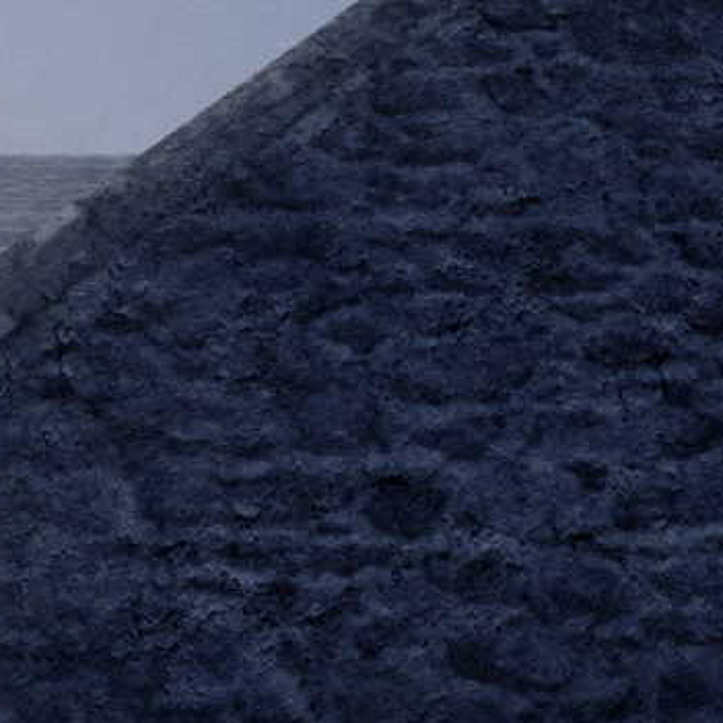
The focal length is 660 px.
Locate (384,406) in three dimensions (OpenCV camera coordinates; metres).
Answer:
(0.08, 0.15, 2.11)

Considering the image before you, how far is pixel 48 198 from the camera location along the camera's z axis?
8.55 meters

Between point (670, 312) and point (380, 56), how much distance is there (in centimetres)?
138

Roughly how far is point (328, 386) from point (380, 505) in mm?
412

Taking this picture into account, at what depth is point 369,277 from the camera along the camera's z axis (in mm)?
2228

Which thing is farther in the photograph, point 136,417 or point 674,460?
point 136,417

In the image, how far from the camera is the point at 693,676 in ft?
5.95

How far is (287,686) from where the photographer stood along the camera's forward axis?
6.29ft

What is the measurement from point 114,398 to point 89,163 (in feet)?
30.3

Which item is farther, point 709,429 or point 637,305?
point 637,305

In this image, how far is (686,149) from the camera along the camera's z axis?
2.27m

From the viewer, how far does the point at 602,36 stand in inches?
95.3

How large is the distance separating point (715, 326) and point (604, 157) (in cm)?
72

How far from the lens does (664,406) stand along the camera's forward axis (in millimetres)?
2028

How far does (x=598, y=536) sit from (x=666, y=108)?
158 centimetres

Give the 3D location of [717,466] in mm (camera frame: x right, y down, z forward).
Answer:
(1156, 340, 1962)

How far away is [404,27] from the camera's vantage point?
8.14 feet

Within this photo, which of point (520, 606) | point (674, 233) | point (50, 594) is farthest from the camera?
point (674, 233)

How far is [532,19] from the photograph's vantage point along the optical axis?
96.7 inches

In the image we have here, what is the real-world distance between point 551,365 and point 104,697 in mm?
1635

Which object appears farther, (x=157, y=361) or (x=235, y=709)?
(x=157, y=361)

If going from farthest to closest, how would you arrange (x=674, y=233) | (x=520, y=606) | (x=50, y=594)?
1. (x=674, y=233)
2. (x=50, y=594)
3. (x=520, y=606)

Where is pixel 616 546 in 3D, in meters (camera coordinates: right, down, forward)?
(0.80, 0.58, 1.93)
